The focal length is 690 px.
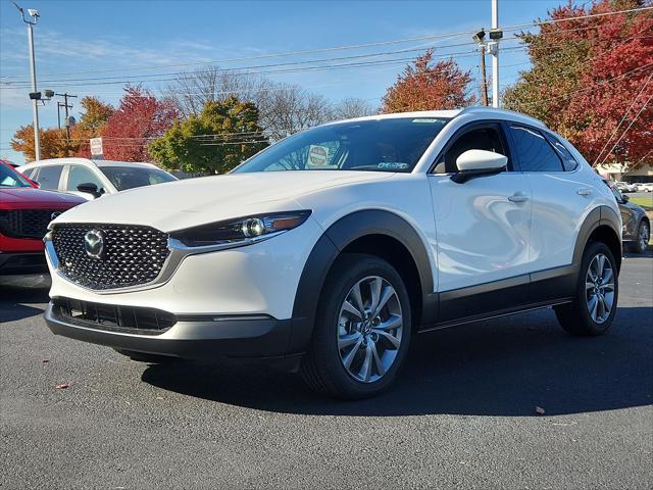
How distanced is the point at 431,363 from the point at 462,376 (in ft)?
1.22

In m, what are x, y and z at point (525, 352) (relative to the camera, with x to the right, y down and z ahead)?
(1.60, 0.86, 5.55)

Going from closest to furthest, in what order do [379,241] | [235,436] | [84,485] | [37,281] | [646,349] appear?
[84,485], [235,436], [379,241], [646,349], [37,281]

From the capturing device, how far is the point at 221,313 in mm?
3518

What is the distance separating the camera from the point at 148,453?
3217mm

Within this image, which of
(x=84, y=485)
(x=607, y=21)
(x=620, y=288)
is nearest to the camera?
(x=84, y=485)

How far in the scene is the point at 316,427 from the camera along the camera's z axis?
3.62m

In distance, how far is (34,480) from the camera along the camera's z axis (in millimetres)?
2916

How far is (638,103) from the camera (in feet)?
77.2

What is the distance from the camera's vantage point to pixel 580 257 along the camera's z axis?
5.84 meters

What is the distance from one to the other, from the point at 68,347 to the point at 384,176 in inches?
111

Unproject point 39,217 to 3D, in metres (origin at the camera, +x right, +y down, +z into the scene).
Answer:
(-3.14, -0.30, 7.56)

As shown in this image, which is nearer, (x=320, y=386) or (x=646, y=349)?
(x=320, y=386)

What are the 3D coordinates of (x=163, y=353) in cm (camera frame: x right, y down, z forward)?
(-85, 57, 361)

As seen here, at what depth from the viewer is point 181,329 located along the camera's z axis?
354 cm

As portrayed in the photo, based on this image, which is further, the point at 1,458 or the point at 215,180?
the point at 215,180

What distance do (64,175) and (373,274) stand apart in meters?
8.36

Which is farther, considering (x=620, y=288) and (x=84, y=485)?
(x=620, y=288)

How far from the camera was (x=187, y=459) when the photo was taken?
3146mm

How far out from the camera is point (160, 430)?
3.53 m

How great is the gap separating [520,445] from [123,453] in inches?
76.0

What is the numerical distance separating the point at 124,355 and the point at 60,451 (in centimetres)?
179

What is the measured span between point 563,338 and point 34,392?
436cm
